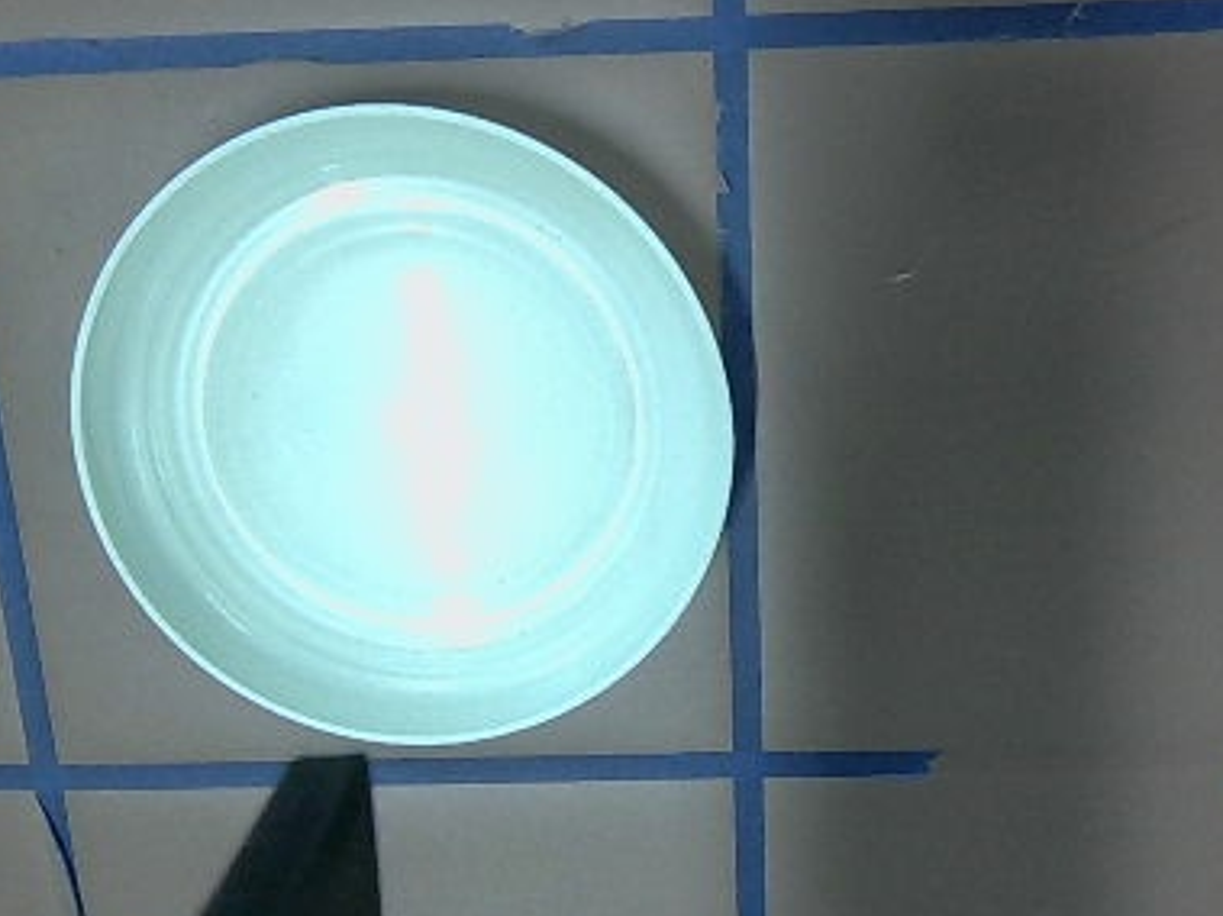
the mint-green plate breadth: 20 cm.
